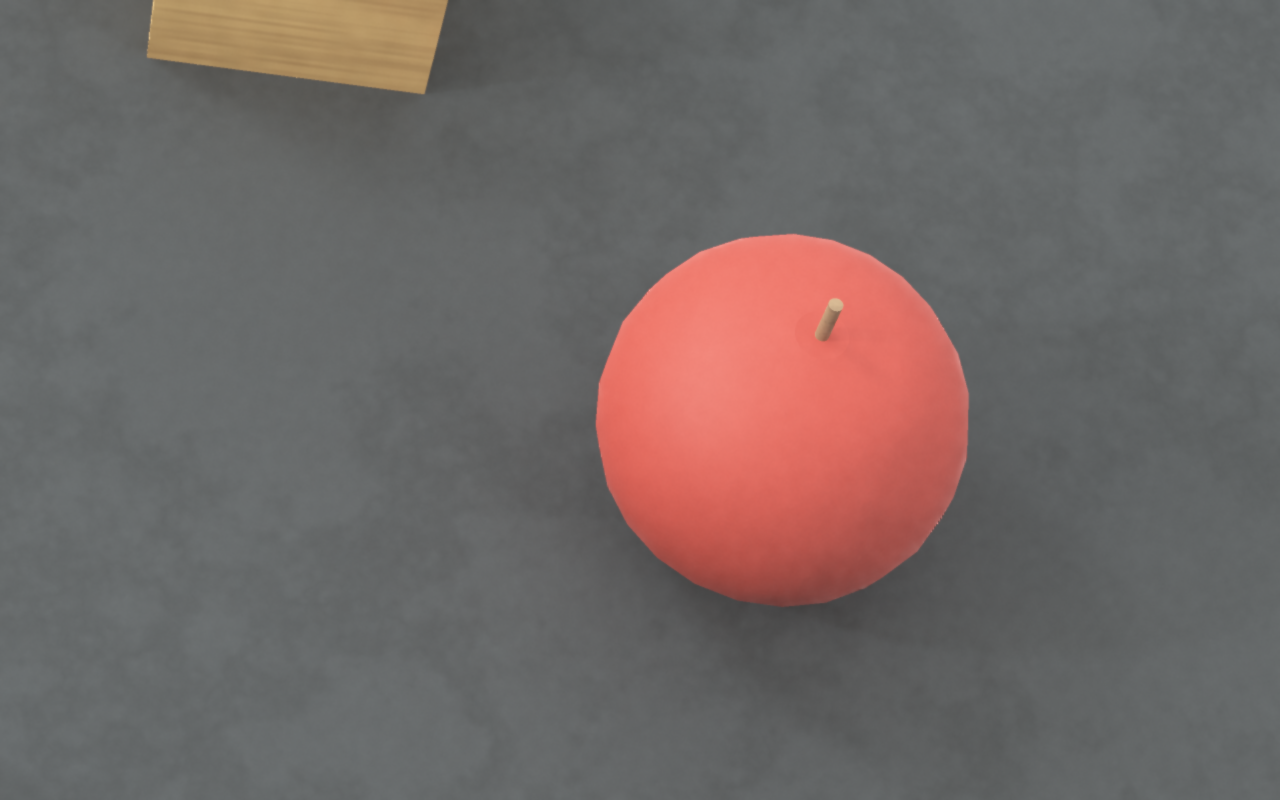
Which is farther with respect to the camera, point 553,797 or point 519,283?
point 519,283

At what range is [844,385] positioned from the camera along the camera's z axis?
0.629 metres

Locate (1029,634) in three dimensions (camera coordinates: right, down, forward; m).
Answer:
(0.071, 0.043, 0.681)

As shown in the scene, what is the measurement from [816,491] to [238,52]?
0.498 ft

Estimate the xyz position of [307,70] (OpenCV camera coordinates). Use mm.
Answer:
(-63, -62, 707)

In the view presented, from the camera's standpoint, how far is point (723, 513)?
63.1 centimetres

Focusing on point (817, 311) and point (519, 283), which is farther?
point (519, 283)

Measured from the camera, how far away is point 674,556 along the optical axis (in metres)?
0.646

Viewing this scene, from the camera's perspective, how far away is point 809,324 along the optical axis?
633mm

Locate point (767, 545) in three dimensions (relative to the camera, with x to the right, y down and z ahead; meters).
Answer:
(0.022, 0.025, 0.633)

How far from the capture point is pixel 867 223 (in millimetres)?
718

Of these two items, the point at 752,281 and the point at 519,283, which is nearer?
the point at 752,281

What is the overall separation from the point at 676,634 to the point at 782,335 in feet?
0.218

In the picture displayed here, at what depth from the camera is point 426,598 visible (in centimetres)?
66.2

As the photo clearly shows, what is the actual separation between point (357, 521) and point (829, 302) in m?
0.100

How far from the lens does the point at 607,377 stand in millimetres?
650

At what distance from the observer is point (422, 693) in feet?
2.141

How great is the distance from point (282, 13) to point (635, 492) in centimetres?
11.9

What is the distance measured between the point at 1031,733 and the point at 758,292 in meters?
0.099

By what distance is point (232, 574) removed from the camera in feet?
2.155

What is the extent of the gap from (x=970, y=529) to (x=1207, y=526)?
4.6 cm
